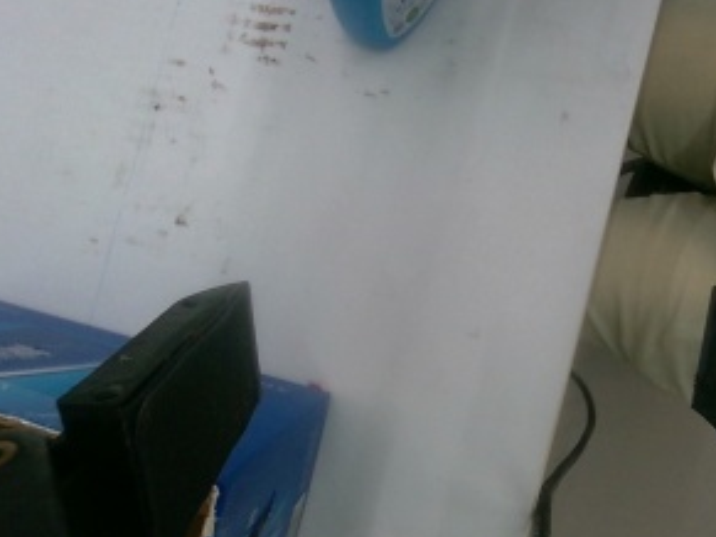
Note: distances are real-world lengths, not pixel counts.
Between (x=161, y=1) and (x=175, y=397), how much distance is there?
364 mm

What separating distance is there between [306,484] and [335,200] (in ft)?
0.555

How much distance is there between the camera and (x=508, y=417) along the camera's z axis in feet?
1.011

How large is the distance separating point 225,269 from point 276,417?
12.2 centimetres

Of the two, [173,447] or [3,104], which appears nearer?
[173,447]

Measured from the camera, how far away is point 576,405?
84.7cm

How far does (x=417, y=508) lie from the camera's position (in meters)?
0.314

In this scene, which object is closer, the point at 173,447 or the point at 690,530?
the point at 173,447

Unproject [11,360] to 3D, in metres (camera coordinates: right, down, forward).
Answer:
(-0.142, 0.038, 0.238)

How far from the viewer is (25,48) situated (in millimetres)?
378

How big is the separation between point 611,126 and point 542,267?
3.79 inches

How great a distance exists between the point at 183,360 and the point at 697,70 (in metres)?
0.473

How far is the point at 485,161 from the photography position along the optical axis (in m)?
0.322

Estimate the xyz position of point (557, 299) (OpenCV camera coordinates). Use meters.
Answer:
(0.119, 0.018, 0.308)

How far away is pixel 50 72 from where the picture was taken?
14.73 inches

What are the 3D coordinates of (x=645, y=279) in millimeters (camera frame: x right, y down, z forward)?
(225, 9, 394)

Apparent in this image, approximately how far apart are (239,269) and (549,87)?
222 mm

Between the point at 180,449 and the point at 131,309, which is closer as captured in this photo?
the point at 180,449

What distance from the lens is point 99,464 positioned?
0.213ft

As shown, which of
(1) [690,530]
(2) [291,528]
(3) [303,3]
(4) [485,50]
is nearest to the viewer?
(2) [291,528]

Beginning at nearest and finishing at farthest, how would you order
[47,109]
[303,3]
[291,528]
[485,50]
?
[291,528] < [485,50] < [303,3] < [47,109]

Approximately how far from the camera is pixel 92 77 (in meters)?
0.369

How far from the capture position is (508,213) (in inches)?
12.49
